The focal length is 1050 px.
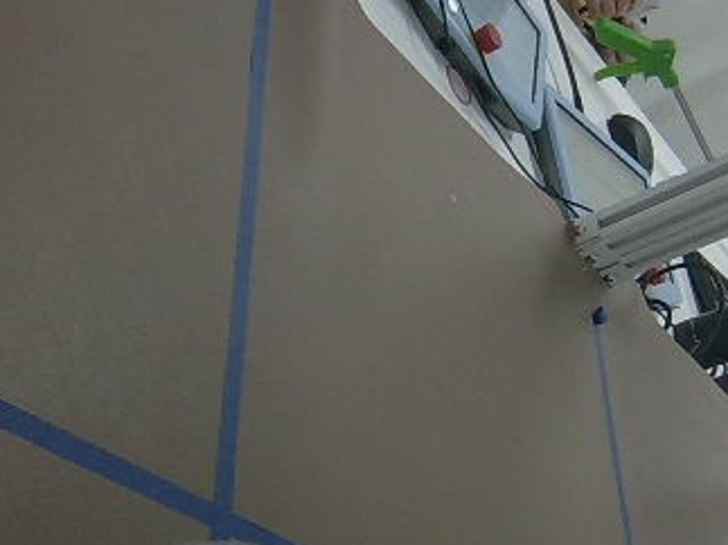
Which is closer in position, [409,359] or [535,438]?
[409,359]

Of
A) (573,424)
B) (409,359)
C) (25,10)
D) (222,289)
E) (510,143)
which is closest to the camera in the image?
(25,10)

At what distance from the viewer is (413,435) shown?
0.56m

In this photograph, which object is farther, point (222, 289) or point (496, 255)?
point (496, 255)

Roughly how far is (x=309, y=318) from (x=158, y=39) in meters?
0.15

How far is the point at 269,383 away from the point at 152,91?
14.4cm

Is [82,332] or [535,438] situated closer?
[82,332]

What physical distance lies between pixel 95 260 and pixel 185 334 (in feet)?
0.17

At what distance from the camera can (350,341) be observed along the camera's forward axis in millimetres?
538

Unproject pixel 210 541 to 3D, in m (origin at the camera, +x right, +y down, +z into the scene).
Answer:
(-0.059, 0.104, 0.398)

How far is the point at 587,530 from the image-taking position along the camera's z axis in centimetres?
68.8

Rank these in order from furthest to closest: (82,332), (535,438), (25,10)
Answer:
(535,438)
(25,10)
(82,332)

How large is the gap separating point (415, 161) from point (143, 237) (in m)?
0.29

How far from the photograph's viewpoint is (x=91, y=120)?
0.44 m

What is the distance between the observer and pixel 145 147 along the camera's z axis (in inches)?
18.20

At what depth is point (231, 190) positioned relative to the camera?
1.652 feet

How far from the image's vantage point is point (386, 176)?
2.118 feet

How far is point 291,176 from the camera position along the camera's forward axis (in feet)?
1.82

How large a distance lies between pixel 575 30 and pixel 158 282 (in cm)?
128.6

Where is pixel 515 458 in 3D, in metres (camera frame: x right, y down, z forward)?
(0.093, 0.114, 0.642)

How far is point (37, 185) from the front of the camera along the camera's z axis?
1.306ft

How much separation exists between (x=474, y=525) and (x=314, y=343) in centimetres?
14.7

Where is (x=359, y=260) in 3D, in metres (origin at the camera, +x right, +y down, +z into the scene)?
(-0.003, -0.007, 0.580)
